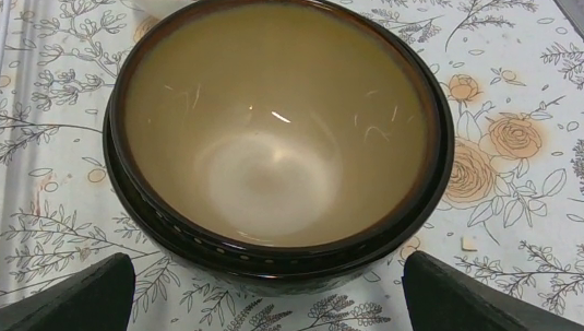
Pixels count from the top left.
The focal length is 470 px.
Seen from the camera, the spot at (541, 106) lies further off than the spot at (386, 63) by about 81 millimetres.
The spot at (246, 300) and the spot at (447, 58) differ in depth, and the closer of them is the spot at (246, 300).
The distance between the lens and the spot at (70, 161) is 234 millimetres.
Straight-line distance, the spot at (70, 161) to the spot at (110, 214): 40 millimetres.
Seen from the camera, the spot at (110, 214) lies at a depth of 219 millimetres.
